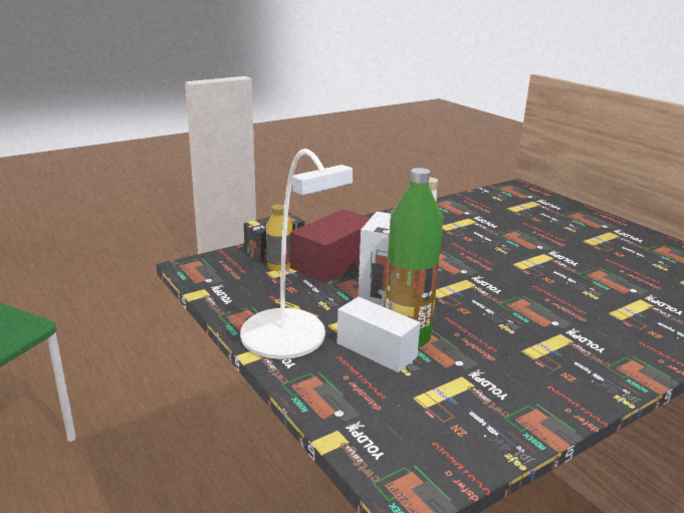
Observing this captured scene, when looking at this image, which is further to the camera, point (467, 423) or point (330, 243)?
point (330, 243)

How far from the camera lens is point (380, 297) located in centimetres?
122.5

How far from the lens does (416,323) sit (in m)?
1.063

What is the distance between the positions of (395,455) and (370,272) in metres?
0.404

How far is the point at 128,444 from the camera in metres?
2.181

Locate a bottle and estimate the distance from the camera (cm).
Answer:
(276,239), 133.8 cm

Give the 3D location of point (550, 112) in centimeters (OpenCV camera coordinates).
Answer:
(59.1, -40.6, 181.1)

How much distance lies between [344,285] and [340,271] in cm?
4.8

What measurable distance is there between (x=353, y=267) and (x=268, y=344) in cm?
36.1

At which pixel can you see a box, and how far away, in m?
(378,333), 1.058 m

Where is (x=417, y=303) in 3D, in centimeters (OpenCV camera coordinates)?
(12.8, 8.0, 108.5)

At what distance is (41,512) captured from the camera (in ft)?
6.275

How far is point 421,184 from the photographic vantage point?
1.021 m

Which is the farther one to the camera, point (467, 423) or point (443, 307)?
point (443, 307)

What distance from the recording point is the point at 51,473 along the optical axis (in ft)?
6.733

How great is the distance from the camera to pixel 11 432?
221.5 centimetres

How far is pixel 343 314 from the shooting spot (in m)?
1.096

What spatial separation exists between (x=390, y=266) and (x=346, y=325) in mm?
128
